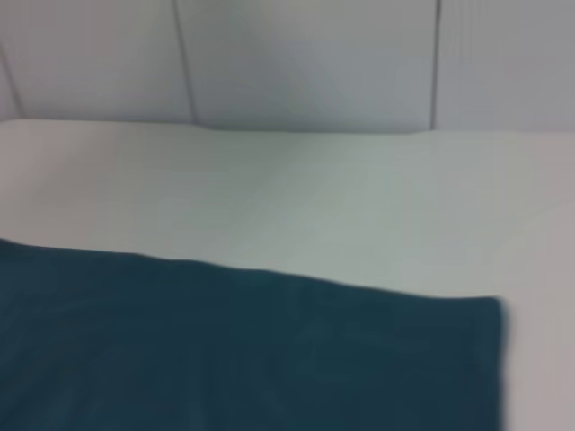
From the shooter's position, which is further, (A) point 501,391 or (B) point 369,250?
(B) point 369,250

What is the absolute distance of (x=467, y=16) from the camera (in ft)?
2.357

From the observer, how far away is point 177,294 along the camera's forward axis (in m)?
0.504

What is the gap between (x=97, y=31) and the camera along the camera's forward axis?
91.5 cm

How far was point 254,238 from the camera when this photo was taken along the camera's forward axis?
0.583m

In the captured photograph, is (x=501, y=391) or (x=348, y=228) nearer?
(x=501, y=391)

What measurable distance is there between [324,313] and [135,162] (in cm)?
46.5

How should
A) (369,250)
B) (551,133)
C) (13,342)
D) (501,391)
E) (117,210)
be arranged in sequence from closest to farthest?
(501,391) → (13,342) → (369,250) → (117,210) → (551,133)

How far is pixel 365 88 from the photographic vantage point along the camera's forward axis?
80.4cm

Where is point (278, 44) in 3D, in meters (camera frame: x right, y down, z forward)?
(-0.020, -0.258, 0.812)

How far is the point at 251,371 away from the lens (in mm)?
409

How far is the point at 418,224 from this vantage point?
578mm

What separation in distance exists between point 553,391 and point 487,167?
1.230 feet

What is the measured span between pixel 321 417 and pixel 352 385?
3.5 cm

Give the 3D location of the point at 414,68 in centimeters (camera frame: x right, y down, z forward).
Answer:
(17.1, -20.9, 76.8)

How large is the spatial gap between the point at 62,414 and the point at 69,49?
0.743 meters

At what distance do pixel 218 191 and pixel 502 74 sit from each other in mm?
413

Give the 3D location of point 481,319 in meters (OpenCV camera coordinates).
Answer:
(0.150, 0.081, 0.437)

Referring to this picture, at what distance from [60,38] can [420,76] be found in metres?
0.617

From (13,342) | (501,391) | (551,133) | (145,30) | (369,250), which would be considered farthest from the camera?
(145,30)

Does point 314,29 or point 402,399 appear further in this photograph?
point 314,29

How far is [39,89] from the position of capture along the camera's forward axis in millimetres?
1026

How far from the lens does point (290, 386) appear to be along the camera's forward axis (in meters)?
0.392
